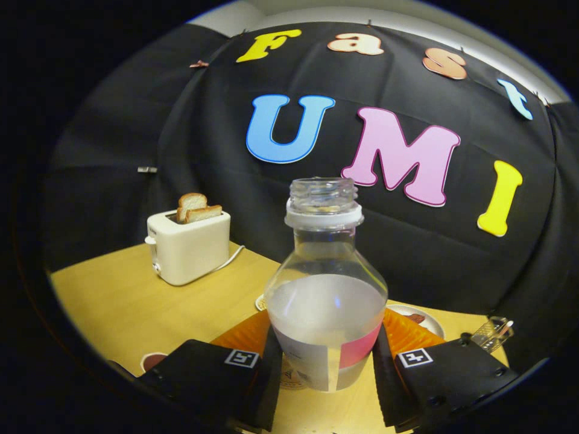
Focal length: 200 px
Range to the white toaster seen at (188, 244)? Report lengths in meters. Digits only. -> 0.406
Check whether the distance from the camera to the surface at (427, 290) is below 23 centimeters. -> no
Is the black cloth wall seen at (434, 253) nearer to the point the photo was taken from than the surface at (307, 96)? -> yes
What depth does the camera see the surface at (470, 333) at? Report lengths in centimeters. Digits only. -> 26.0
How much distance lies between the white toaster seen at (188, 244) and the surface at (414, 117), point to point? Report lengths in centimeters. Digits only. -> 75.8
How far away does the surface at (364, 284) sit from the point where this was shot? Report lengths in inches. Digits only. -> 3.2
